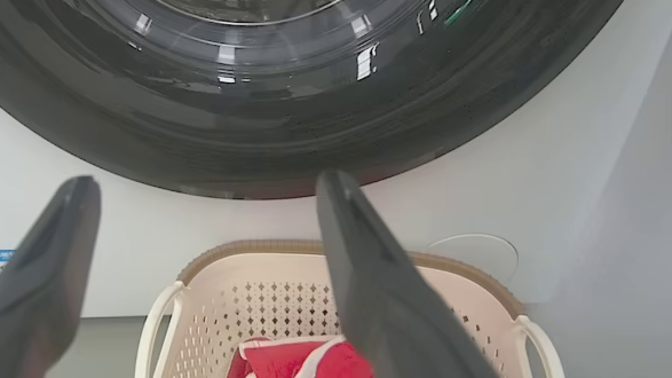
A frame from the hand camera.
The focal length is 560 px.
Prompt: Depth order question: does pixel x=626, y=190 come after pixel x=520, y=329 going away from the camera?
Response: Yes.

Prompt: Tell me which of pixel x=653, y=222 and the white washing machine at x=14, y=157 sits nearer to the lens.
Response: The white washing machine at x=14, y=157.

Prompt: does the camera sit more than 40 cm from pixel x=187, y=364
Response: Yes.

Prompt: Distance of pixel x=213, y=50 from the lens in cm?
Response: 41.4 cm.

